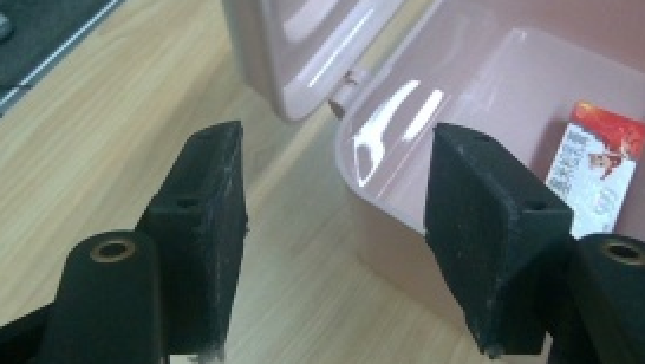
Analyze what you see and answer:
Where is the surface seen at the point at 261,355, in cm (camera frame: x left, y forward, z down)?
(3.5, 29.4, 9.8)

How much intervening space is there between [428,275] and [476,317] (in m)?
0.150

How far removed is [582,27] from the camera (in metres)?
0.339

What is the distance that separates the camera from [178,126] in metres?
0.360

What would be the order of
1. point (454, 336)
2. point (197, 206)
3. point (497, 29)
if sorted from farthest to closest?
point (497, 29)
point (454, 336)
point (197, 206)

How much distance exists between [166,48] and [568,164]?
11.49 inches

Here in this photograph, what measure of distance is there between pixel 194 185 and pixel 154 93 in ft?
1.044

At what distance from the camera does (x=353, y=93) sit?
206 mm

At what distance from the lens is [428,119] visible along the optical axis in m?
0.337

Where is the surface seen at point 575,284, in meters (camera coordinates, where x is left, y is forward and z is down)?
(-0.034, 0.073, 0.014)

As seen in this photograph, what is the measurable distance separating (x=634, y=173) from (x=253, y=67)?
0.265 meters

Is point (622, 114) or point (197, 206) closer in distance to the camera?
point (197, 206)

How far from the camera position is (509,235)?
76mm

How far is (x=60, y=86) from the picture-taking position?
1.263 feet

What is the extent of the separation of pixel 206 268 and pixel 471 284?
0.044 meters

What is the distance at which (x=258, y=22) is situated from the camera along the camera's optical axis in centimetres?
13.3

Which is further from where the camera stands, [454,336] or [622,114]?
[622,114]

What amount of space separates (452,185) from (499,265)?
0.81 inches

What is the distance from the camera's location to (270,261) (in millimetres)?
315

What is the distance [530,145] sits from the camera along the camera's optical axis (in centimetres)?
33.0

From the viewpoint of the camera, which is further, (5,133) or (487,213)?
(5,133)

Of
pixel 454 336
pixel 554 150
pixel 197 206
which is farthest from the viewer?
pixel 554 150

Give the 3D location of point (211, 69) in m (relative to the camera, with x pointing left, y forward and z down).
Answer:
(0.084, 0.377, -0.084)
